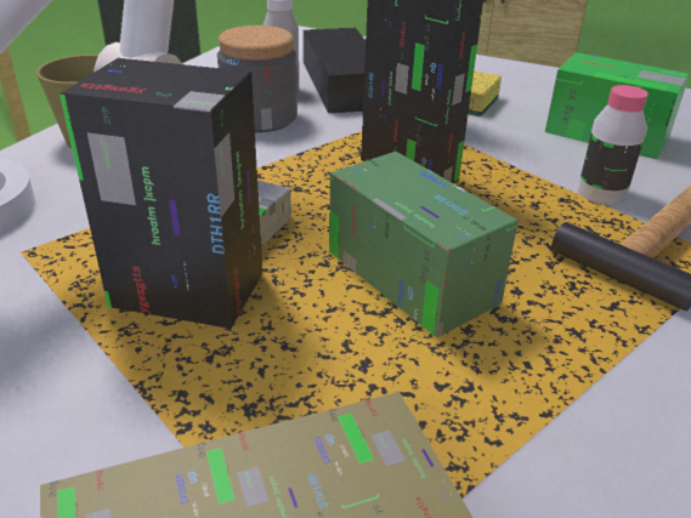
farther from camera: the box at [420, 240] than the spot at pixel [130, 491]? Answer yes or no.
yes

Depth reading at the spot at pixel [210, 260]? Roughly is fine. Reply in plain English.
Around 17 inches.

Give the depth of the spot at pixel [599, 257] relative to the camera. Roughly is fine. Reply in plain English.
Maybe 21 inches.

the spot at pixel [183, 339] further from lens than the spot at pixel [265, 165]
Answer yes or no.
no

What's the distance to the spot at pixel [182, 328] from the camera position? Roughly is fine. Reply in plain English.
Around 19 inches.

Give me the range from the camera to the spot at pixel [153, 325]. Roughly is fine. Reply in plain English.
19 inches or so.

